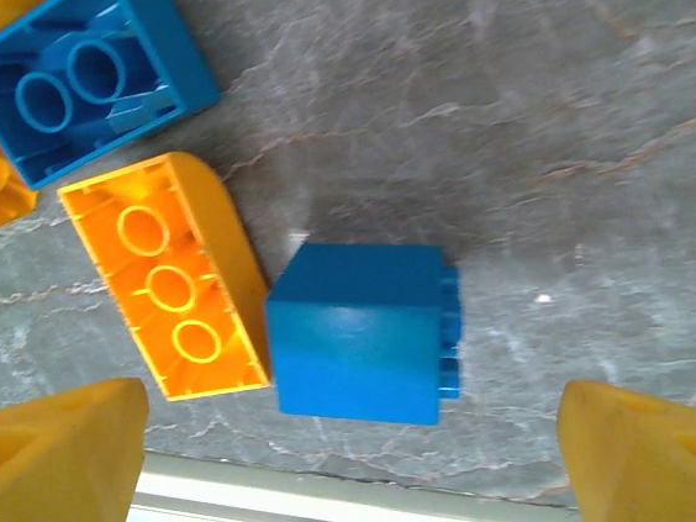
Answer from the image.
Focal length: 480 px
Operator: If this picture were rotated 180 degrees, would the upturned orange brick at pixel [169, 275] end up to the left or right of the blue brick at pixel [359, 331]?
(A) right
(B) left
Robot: A
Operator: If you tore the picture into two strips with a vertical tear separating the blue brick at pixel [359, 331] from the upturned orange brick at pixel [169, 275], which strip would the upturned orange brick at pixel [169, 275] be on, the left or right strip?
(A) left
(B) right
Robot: A
